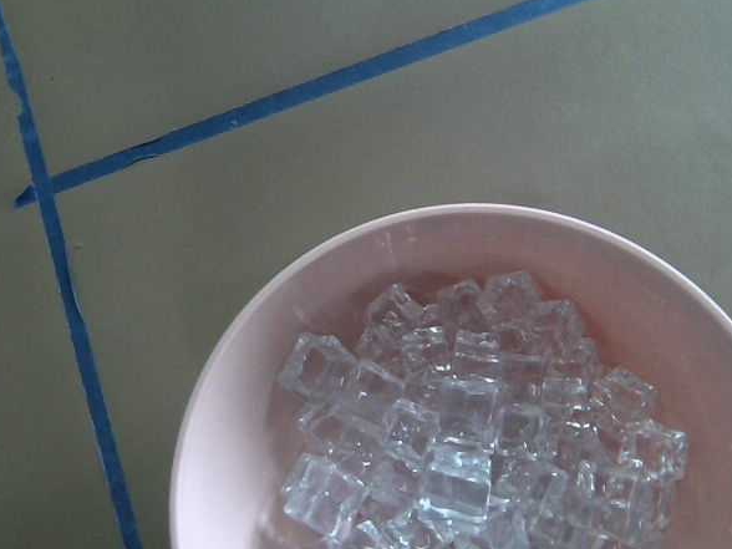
<question>How much distance separates the camera from point (267, 65)?</question>
<answer>30.5 cm</answer>
<question>Checking: how far is point (545, 403) from my camera right now?</question>
<answer>23.5 cm</answer>
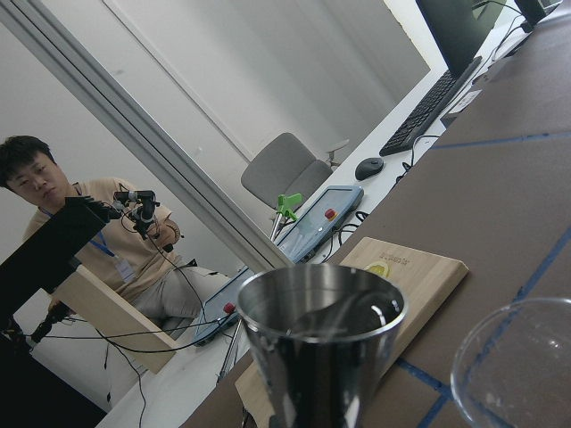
<question>How much distance separates the camera from point (319, 168)?</question>
<answer>236.1 cm</answer>
<question>Checking: how far is point (140, 62) from my camera right now?</question>
<answer>247.8 cm</answer>
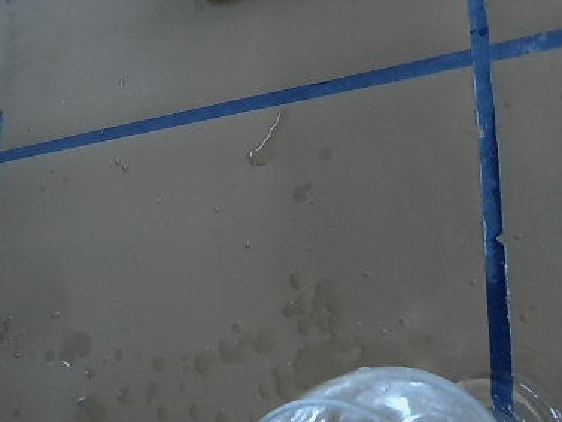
<question>How much distance separates the camera from point (187, 333)?</question>
<answer>44.6 cm</answer>
<question>Checking: how far is point (245, 70) from my camera right now?</question>
<answer>46.4 cm</answer>
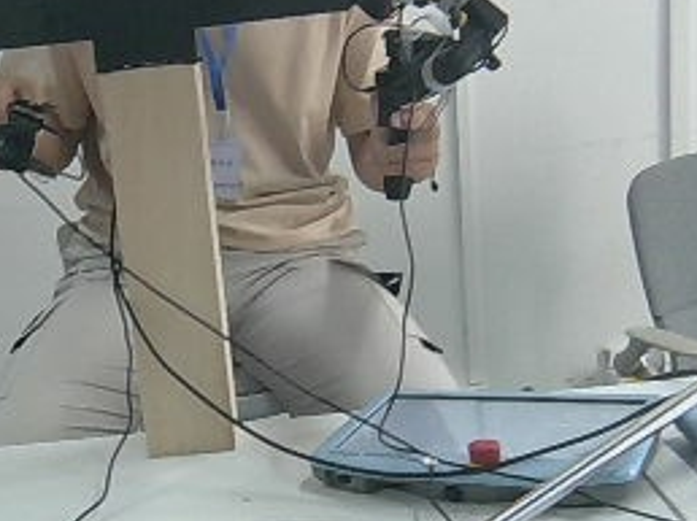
<question>How much distance separates the camera from point (536, 519)?</question>
<answer>106.1 cm</answer>
<question>Checking: how far is point (622, 327) from my camera right now?</question>
<answer>272.6 cm</answer>
